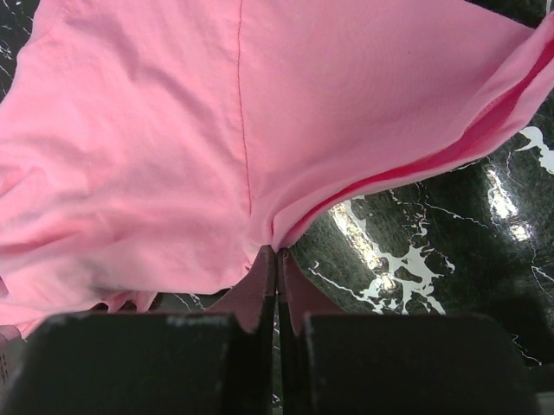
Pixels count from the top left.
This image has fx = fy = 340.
**Next: depth of point (376, 264) minus depth of point (470, 93). In m, please. Roughly is fine.**
0.06 m

**Of point (438, 272) and point (424, 148), which lies nearer to the camera?**
point (424, 148)

**From the camera's point of view, is point (513, 55) more than 0.2 m away?**
no

